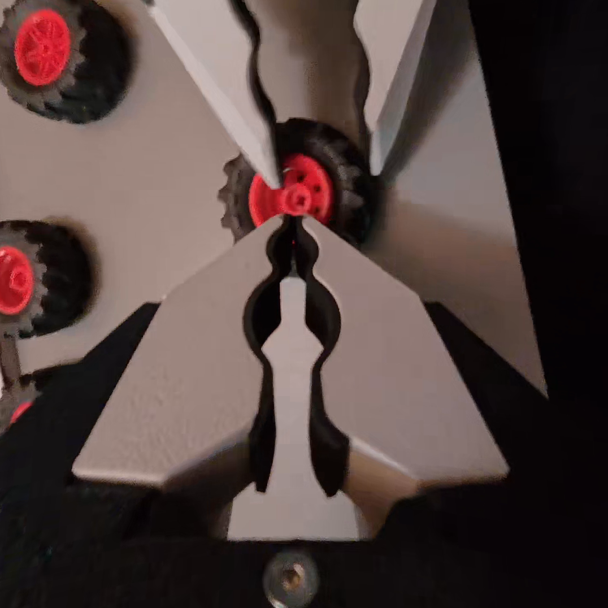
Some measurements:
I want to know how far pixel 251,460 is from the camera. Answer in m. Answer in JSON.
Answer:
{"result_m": 0.07}
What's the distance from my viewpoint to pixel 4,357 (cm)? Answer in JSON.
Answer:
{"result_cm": 24}
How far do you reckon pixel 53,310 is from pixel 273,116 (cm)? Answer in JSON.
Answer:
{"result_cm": 14}
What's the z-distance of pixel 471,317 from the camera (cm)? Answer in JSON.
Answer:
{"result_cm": 16}
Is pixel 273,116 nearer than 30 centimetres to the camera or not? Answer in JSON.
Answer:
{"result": true}
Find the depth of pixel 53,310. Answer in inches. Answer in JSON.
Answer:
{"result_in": 8}
